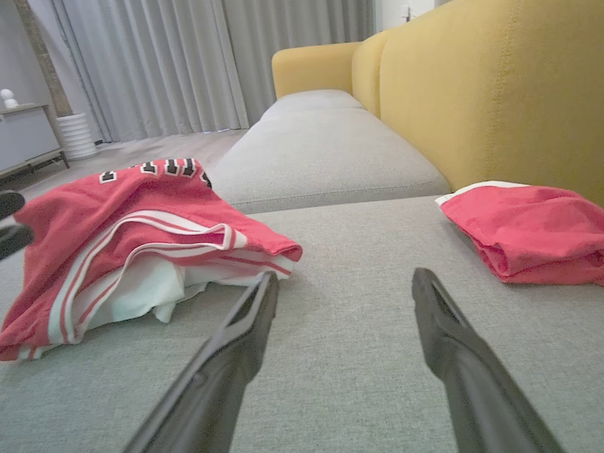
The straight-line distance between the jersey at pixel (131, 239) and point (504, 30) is 24 inches.
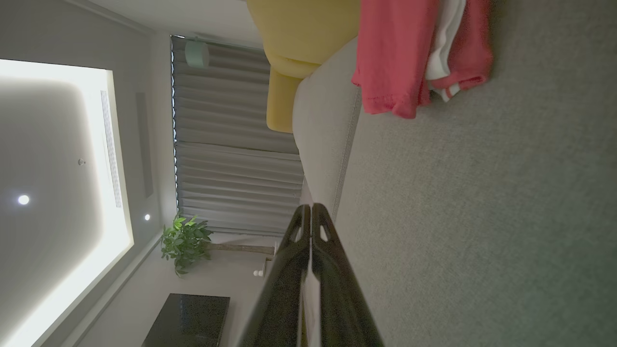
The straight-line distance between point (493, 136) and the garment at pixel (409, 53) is 3 inches.
